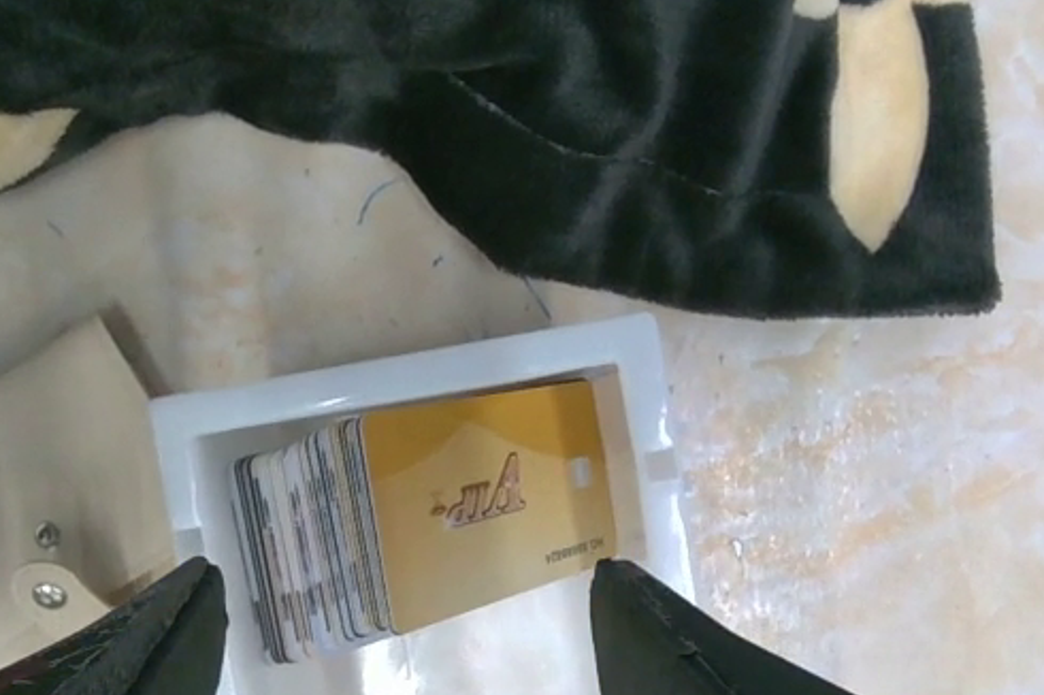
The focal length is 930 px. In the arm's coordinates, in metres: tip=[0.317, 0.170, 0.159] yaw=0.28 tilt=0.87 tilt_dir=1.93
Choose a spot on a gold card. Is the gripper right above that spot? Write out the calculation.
Gold card: pixel (488, 474)
Spot straight below the gripper: (446, 527)
Offset right in the picture ≈ 0.011 m
Offset up in the picture ≈ 0.012 m
Picture right, in the arm's axes = (cos(yaw), sin(yaw)) = (cos(0.28), sin(0.28)) = (0.961, 0.276)
Picture up, in the arm's axes = (-sin(yaw), cos(yaw)) = (-0.276, 0.961)
Move = offset right * picture right + offset up * picture up = 0.011 * (0.961, 0.276) + 0.012 * (-0.276, 0.961) = (0.007, 0.015) m
Goal = tip + move = (0.317, 0.170) + (0.007, 0.015) = (0.324, 0.185) m
Length of the move = sqrt(0.007^2 + 0.015^2) = 0.017 m
Lined up (within 0.02 m)? 0.017 < 0.02, so yes
